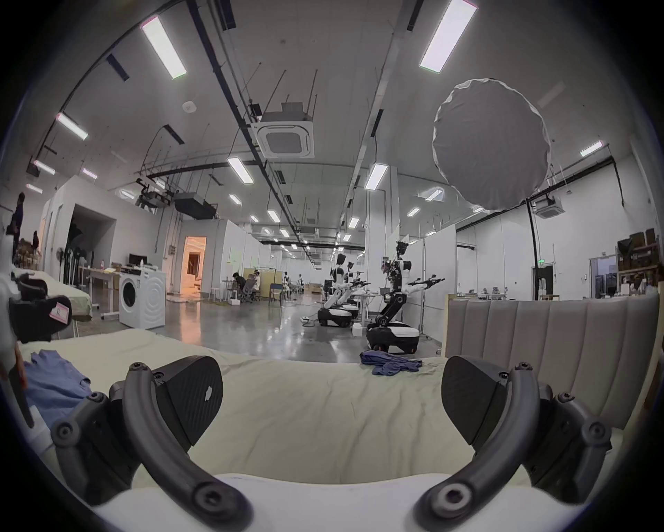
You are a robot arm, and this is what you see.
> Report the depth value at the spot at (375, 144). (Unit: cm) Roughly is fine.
540
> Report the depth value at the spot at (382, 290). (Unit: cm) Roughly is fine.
372
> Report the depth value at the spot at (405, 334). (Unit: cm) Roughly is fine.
239
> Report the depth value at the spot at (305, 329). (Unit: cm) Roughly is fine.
384
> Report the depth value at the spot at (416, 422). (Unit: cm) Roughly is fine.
42
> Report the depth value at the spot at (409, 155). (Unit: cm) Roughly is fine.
569
